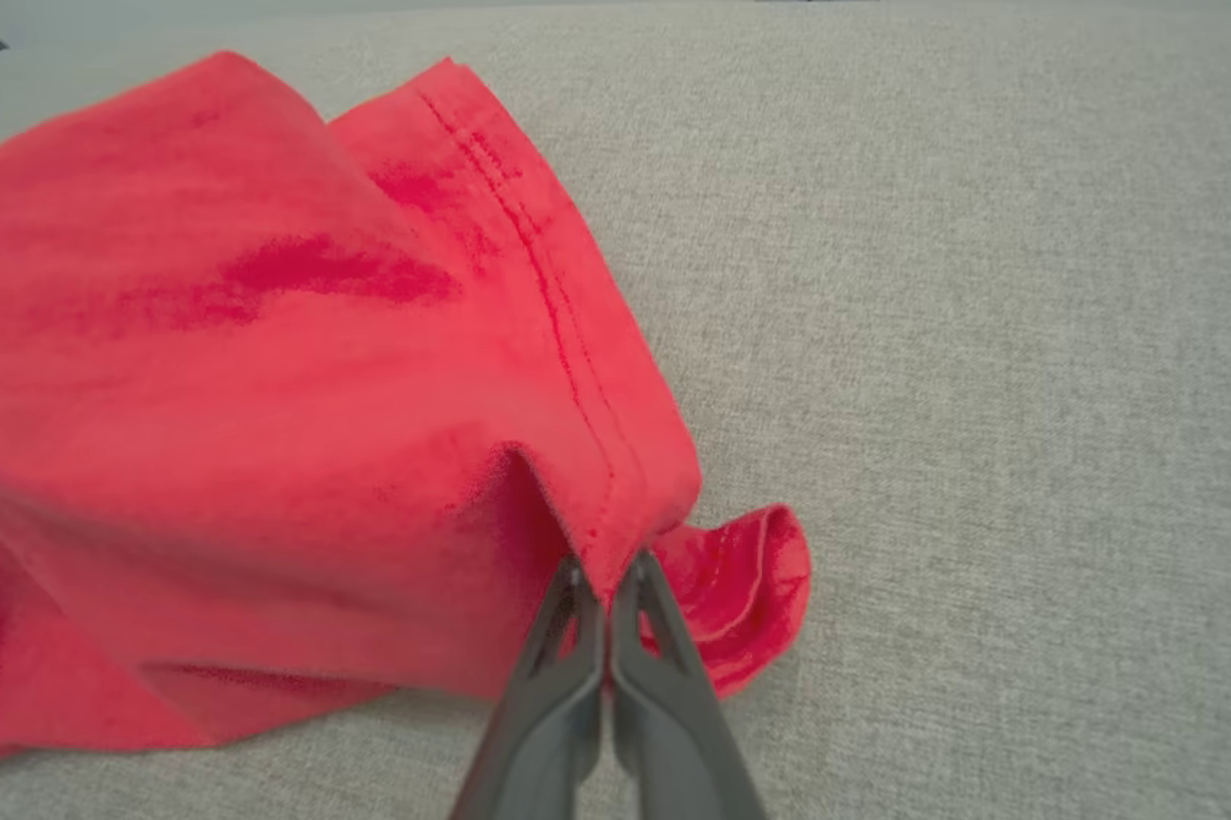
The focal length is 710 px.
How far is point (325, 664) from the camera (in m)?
0.142
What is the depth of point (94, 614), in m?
0.138
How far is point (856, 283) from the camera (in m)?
0.202
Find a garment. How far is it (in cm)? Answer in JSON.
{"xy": [172, 417], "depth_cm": 12.4}
